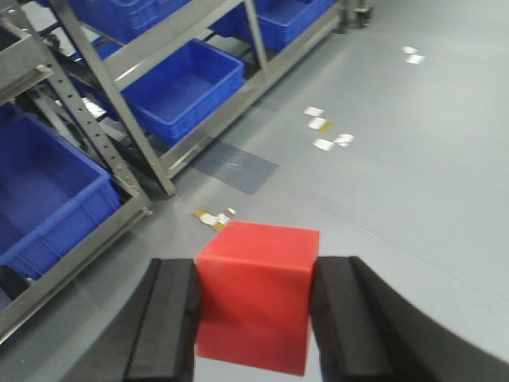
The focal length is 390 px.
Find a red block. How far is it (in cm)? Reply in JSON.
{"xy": [255, 294], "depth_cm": 10.8}
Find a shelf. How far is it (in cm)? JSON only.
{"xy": [159, 44], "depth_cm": 114.7}
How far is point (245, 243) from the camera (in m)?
0.121
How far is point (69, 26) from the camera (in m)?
1.106
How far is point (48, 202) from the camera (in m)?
1.515
